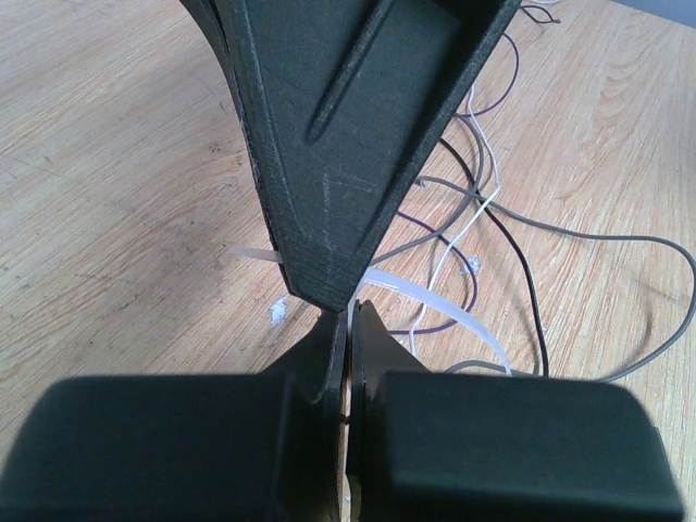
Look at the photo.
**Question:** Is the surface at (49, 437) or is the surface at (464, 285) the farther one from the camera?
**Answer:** Of the surface at (49, 437) and the surface at (464, 285), the one with the larger depth is the surface at (464, 285).

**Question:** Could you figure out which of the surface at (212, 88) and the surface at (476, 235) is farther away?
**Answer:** Of the two, the surface at (212, 88) and the surface at (476, 235), the farther is the surface at (212, 88).

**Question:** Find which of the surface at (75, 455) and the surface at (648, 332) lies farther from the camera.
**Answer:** Between the surface at (75, 455) and the surface at (648, 332), the object deeper in the scene is the surface at (648, 332).

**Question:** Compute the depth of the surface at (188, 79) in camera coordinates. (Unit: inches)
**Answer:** Relative to the camera, the surface at (188, 79) sits at a depth of 12.8 inches.

